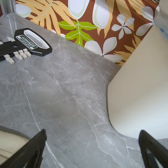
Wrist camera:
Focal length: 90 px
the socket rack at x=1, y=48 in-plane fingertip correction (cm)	26.3 to the left, then 5.0 up
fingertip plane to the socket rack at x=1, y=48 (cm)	22.6
